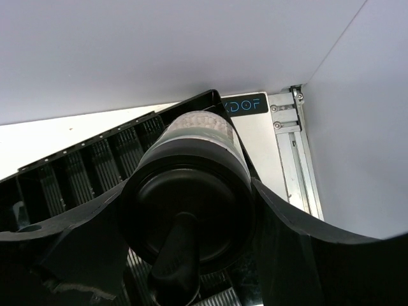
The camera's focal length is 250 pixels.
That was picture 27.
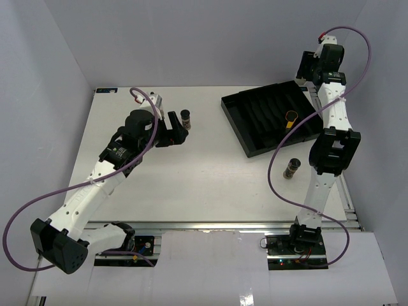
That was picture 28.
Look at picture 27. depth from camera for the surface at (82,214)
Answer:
8.9 centimeters.
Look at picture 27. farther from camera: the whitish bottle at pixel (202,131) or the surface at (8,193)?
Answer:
The surface at (8,193).
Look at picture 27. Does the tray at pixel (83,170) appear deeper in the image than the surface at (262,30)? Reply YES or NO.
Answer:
YES.
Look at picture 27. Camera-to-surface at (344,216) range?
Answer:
33.4 centimeters.
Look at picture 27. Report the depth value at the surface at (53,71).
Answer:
29.3 centimeters.
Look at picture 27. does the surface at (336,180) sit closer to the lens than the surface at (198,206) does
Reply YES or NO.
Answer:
NO.
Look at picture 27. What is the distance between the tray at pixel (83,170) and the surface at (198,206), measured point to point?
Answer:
30.9 centimeters.
